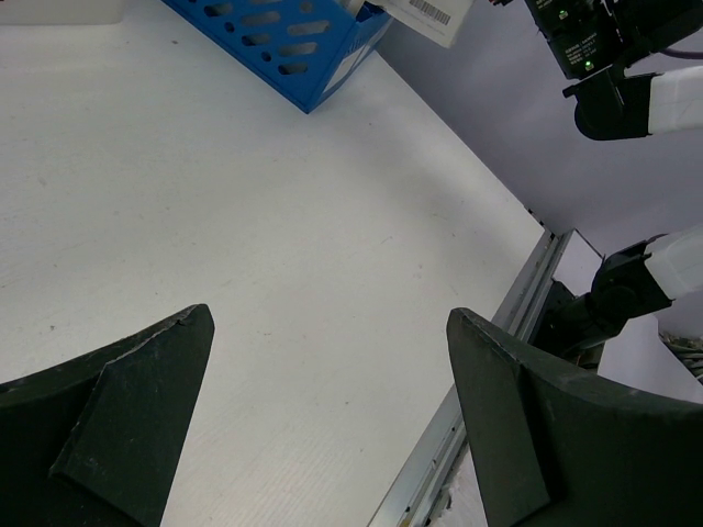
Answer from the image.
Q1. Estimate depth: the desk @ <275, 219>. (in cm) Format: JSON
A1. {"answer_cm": 42.3}

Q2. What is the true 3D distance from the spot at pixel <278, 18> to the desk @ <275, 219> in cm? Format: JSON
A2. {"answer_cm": 24.1}

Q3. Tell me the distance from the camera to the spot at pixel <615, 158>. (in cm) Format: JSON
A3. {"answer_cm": 69.9}

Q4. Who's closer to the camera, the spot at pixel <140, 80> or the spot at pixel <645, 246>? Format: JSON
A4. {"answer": "spot at pixel <140, 80>"}

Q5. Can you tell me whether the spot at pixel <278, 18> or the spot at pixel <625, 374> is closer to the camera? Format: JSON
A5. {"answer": "spot at pixel <278, 18>"}

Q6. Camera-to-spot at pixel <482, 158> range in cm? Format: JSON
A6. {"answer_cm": 80.8}

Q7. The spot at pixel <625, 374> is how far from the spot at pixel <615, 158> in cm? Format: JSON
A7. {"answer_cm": 34.6}

